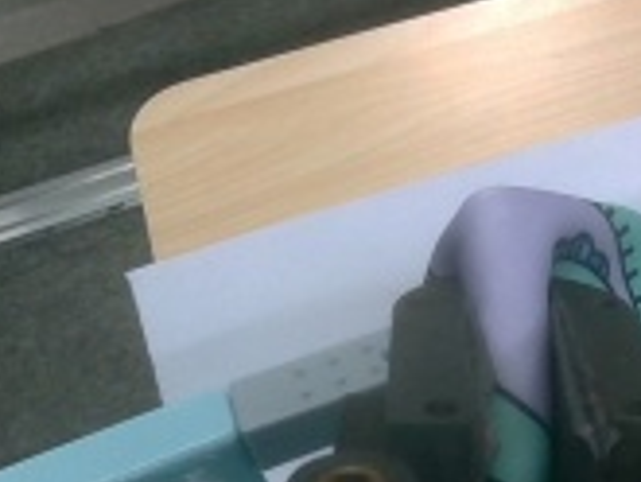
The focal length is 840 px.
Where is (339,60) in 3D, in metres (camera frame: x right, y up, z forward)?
(0.009, 0.070, 0.333)

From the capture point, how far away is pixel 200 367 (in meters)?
0.238

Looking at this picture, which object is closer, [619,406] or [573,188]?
[619,406]

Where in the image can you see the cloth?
[526, 359]

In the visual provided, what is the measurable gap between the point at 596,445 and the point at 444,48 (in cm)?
27.3

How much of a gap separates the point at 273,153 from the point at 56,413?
745 mm

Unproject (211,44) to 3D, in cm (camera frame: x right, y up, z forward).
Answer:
(-15.8, 29.3, 131.5)

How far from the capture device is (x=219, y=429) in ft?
0.449

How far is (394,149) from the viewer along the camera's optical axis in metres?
0.303

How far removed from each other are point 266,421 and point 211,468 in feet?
0.042

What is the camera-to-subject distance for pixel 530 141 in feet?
0.975

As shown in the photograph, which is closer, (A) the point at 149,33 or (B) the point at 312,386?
(B) the point at 312,386

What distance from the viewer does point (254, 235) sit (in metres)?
0.261

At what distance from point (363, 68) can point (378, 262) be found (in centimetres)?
10.9

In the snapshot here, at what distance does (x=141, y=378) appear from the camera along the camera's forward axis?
0.977 metres

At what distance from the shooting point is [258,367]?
23.5 centimetres

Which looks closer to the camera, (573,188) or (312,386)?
(312,386)

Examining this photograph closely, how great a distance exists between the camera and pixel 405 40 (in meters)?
0.335
